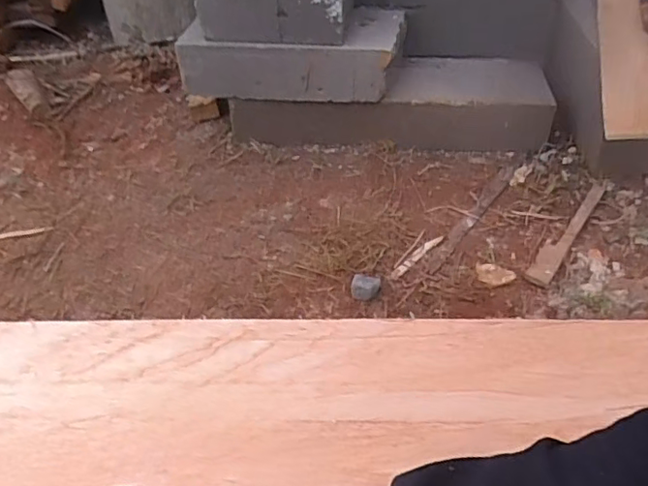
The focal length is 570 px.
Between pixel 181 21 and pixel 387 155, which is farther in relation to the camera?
pixel 181 21

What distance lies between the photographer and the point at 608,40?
0.86 m

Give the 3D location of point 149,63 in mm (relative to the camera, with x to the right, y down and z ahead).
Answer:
(-422, -435, 1400)

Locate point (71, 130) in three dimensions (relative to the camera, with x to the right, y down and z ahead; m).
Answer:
(-0.502, -0.224, 1.153)

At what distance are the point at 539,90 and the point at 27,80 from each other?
110.3cm

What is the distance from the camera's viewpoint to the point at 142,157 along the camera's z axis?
3.578 feet

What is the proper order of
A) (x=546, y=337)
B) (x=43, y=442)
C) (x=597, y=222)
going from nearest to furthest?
(x=43, y=442) → (x=546, y=337) → (x=597, y=222)

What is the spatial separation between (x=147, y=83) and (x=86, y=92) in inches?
5.25

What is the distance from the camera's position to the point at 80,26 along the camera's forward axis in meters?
1.47

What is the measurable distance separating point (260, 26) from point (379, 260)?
43.6cm

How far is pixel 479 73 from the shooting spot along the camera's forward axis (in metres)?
1.15

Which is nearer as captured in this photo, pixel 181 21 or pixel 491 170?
pixel 491 170

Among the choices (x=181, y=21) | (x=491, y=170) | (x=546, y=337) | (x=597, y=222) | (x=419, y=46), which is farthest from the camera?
(x=181, y=21)

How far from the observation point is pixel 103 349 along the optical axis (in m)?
0.48

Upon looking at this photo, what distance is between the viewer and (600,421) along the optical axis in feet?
1.41

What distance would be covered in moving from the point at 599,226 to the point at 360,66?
46.3cm

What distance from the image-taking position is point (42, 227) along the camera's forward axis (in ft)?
3.08

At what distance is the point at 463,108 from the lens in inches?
39.07

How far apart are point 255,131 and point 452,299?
1.690 feet

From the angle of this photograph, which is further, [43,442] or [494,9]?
[494,9]

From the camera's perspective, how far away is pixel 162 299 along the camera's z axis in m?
0.80

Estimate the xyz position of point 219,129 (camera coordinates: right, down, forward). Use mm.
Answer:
(-207, -225, 1141)

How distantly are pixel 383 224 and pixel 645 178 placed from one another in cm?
45.2
